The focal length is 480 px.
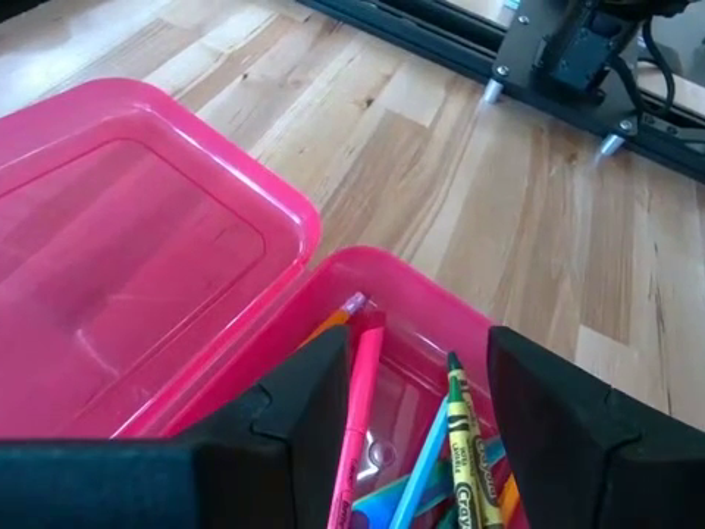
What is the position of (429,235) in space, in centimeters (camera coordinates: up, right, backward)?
(1.7, 4.7, -28.6)

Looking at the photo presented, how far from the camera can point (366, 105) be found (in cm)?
35.0

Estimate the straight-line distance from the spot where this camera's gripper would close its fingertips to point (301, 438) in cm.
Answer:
5.3

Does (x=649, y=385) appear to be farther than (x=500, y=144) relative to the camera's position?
No

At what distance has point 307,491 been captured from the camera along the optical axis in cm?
6.2

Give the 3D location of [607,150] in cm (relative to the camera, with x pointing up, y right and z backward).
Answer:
(9.3, 20.8, -37.3)

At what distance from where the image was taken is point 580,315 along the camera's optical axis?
27.2 centimetres

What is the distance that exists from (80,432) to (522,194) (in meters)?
0.287

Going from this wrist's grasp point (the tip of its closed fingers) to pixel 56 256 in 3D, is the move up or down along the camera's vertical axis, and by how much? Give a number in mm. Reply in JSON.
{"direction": "up", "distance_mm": 24}

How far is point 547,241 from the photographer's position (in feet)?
0.993

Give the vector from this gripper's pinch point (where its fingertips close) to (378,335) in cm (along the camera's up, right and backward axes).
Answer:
(-1.4, -0.4, -12.0)

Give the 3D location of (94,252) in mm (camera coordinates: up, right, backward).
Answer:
(6, -124, -236)

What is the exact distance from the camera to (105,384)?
0.201m

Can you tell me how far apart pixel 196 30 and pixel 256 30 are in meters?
0.045

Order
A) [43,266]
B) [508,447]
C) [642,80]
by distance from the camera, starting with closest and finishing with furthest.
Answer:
[508,447] < [43,266] < [642,80]

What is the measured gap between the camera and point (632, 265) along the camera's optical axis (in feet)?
1.003

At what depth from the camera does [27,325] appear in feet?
0.688

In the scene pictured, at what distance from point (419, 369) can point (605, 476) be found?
0.573 ft

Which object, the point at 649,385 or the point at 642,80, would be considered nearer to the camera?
the point at 649,385

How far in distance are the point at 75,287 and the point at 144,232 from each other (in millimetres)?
41

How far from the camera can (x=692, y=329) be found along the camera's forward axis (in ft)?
0.926

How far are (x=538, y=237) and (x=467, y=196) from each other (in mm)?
53

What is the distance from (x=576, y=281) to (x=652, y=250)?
3.16 inches

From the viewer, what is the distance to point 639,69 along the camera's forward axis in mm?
469

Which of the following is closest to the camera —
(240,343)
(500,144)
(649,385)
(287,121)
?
(240,343)

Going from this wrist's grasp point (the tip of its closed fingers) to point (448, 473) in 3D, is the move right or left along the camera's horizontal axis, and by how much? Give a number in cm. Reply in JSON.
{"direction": "right", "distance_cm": 2.4}

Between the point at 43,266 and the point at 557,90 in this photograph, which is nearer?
the point at 43,266
